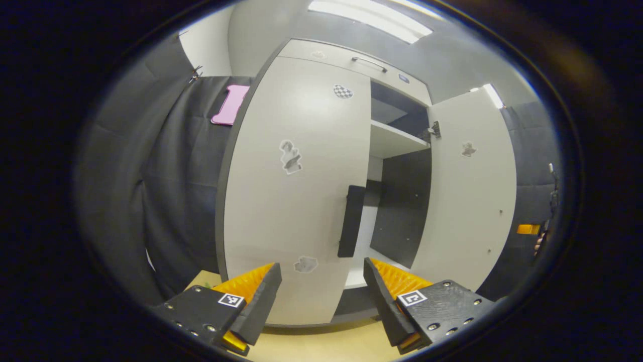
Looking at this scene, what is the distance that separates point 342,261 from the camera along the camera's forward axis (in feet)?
0.964

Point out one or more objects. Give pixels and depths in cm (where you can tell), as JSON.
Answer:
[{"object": "black vertical bar handle", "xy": [350, 221], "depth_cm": 26.6}, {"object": "white shelves", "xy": [395, 144], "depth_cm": 46.9}, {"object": "tall light-grey double-door shoe cabinet", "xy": [326, 55]}]

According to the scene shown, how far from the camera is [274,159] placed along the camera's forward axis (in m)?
0.271

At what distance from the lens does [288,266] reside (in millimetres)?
268

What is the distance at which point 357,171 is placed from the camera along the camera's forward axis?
12.30 inches

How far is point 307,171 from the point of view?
0.936 ft

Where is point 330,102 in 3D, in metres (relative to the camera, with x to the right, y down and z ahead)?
(0.022, -0.195, 0.306)

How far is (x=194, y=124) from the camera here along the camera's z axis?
0.658m

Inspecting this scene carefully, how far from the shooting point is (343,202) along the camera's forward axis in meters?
0.301

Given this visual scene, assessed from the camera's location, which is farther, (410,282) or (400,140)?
(400,140)

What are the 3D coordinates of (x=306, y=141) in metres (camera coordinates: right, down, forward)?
(-0.025, -0.088, 0.288)

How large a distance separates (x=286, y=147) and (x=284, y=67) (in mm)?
241

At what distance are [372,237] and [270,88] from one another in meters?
0.712

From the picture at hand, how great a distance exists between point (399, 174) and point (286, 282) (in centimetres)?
54.0

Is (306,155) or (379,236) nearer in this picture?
(306,155)

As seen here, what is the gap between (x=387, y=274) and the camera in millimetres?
104

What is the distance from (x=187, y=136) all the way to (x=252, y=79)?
639 millimetres

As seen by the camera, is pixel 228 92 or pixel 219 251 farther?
pixel 228 92
